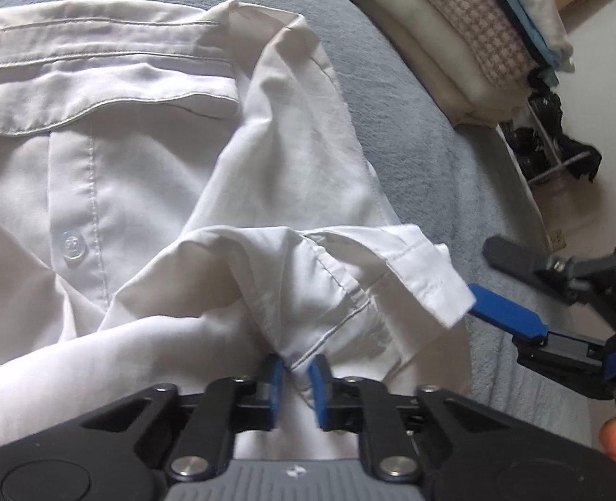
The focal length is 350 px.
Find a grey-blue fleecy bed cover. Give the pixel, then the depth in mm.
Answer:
(424, 155), 323 mm

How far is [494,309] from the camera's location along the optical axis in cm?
18.1

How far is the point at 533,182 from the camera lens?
115.0cm

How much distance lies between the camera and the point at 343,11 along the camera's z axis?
35.9 cm

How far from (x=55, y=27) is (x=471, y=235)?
0.39 m

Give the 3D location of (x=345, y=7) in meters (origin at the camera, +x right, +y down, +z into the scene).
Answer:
(0.050, -0.305, 0.367)

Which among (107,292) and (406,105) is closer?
(107,292)

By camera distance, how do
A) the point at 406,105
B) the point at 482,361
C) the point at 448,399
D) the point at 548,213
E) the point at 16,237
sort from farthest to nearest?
the point at 548,213, the point at 406,105, the point at 482,361, the point at 16,237, the point at 448,399

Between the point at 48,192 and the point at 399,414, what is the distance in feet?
0.55

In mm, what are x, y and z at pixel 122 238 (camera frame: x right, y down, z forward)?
(-83, -7, 145)

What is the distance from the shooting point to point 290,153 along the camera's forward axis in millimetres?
200

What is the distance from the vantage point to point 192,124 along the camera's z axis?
0.18 m

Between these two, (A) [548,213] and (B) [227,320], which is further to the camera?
(A) [548,213]

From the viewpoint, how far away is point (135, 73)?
0.17 m

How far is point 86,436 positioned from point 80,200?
0.384 ft

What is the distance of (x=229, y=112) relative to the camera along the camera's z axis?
0.19 metres

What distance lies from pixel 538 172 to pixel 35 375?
1457 millimetres

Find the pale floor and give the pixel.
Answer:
[615, 90]

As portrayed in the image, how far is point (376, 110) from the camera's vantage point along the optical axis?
301 mm
